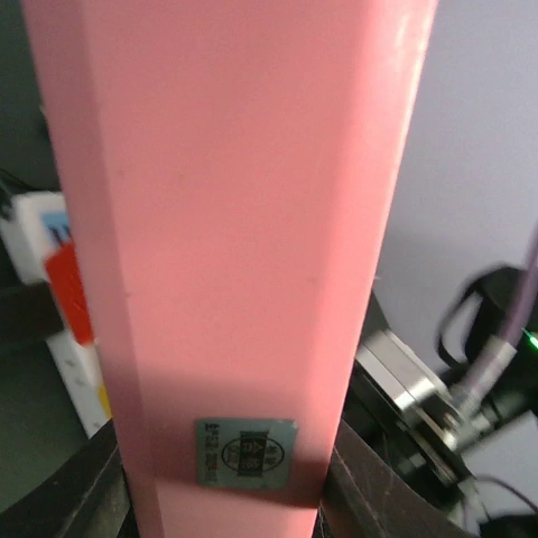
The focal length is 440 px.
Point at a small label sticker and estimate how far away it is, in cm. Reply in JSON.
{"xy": [243, 453], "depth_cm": 6.7}
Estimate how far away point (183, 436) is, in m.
0.063
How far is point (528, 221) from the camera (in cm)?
69.2
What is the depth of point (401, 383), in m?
0.238
